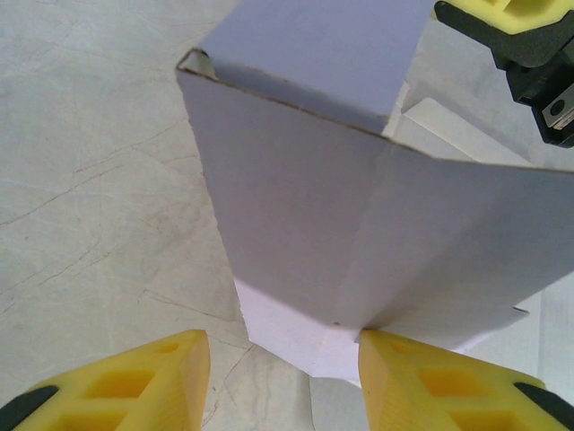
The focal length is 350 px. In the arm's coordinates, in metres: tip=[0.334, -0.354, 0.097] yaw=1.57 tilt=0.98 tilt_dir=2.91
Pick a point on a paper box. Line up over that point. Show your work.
Paper box: at (353, 231)
Where the gripper would land: (230, 372)
Offset right in the picture ≈ -0.003 m
Offset up in the picture ≈ 0.013 m
Picture right, in the arm's axes = (cos(yaw), sin(yaw)) = (cos(1.57), sin(1.57)) = (0.001, 1.000)
Picture up, in the arm's axes = (-sin(yaw), cos(yaw)) = (-1.000, 0.001)
Move = offset right × picture right + offset up × picture up = -0.003 × (0.001, 1.000) + 0.013 × (-1.000, 0.001) = (-0.013, -0.003) m
Goal = tip + move = (0.334, -0.354) + (-0.013, -0.003) = (0.321, -0.357) m
Distance to move = √((-0.013)² + (-0.003)²) = 0.013 m
Already lined up (within 0.02 m)? 0.013 < 0.02, so yes
